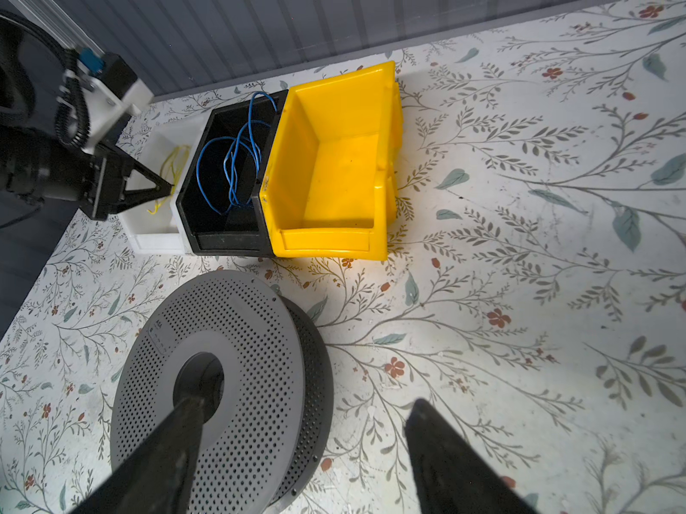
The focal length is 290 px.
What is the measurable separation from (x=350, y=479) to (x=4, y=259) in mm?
731

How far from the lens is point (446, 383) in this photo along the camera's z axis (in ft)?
0.798

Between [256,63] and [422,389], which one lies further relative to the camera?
[256,63]

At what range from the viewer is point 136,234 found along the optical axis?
376mm

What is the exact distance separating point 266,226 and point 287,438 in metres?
0.179

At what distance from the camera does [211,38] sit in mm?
498

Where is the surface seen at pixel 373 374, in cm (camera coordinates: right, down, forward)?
(2.4, 9.6, 26.1)

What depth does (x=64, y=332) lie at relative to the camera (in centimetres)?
41.1

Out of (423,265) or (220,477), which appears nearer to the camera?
(220,477)

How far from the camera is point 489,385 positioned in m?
0.235

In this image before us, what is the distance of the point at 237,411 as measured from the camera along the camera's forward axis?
0.700 feet

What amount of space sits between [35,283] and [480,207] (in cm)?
76.7

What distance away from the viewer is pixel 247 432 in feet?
0.675

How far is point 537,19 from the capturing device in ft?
1.202

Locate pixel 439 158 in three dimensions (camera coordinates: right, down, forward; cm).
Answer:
(10.0, -9.9, 32.4)

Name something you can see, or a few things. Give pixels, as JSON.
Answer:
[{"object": "cable", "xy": [174, 163]}]

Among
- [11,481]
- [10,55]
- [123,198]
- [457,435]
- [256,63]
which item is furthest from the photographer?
[256,63]

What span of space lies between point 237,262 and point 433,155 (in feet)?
0.848
